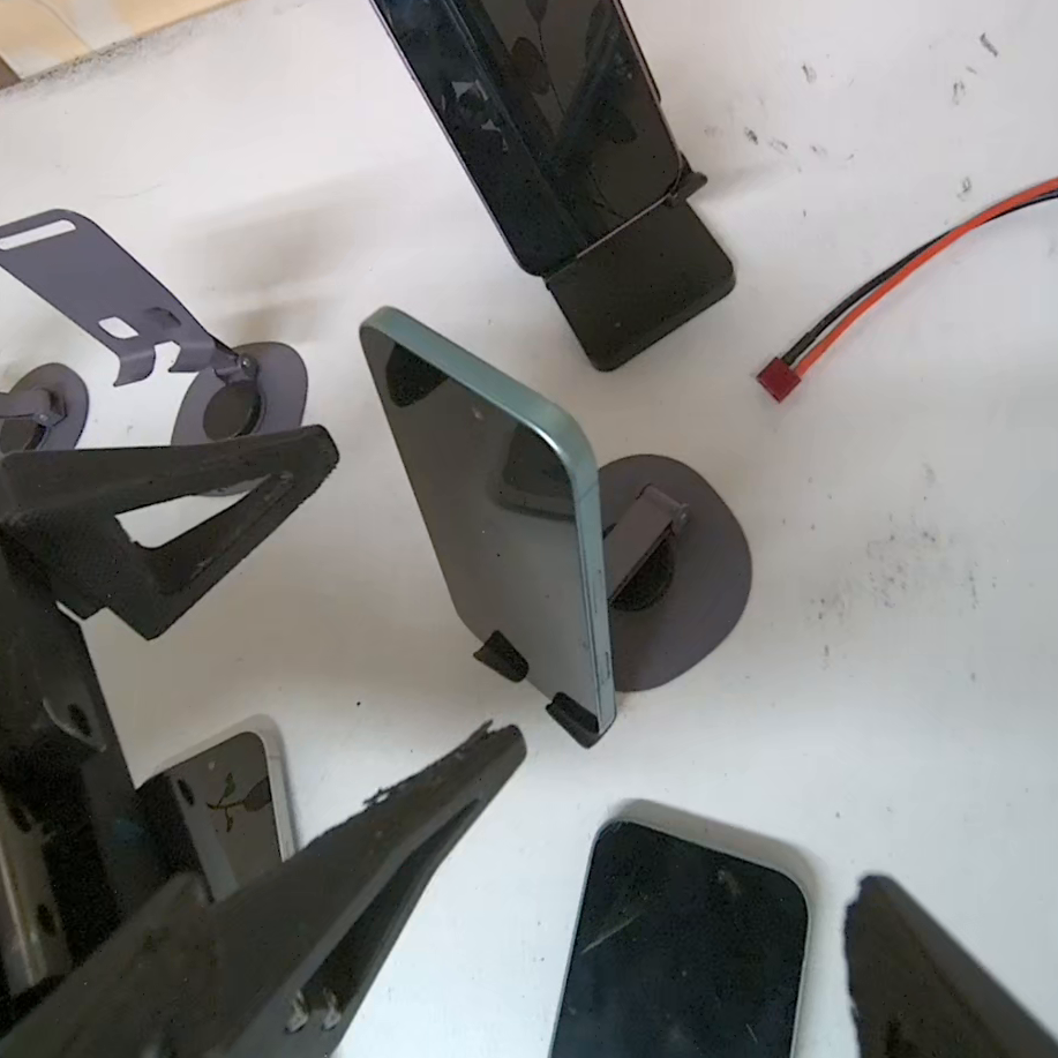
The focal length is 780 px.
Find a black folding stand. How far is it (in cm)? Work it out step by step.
Location: (643, 283)
Opposite edges: (574, 332), (708, 232)
Size in pixels = √((708 − 574)² + (332 − 232)²) = 167 px
Actual size ≈ 6.9 cm
Depth = focal length × actual size ÷ size in pixels = 780 × 6.9 ÷ 167 = 32.2 cm
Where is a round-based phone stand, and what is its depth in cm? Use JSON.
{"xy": [689, 571], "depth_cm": 29.0}
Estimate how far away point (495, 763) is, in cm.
16.6
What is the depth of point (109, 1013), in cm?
7.3
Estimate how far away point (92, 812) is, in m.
0.163
